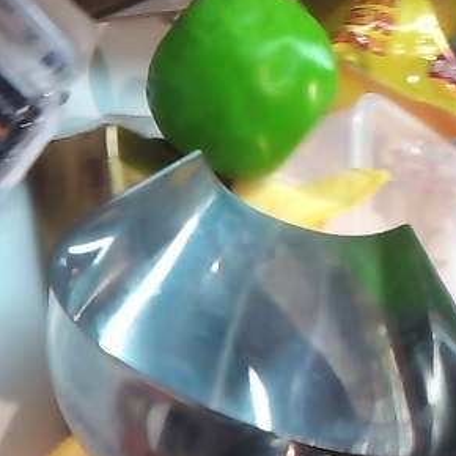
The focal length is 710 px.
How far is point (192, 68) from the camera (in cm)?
28.2
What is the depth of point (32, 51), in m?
0.286
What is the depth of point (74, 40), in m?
0.325
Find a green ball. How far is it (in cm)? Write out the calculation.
Location: (241, 69)
Edges: (178, 149), (302, 6)
Size in pixels = √((302 − 178)² + (149 − 6)²) = 189 px
Actual size ≈ 7.8 cm
Depth = focal length × actual size ÷ size in pixels = 710 × 7.8 ÷ 189 = 29.3 cm
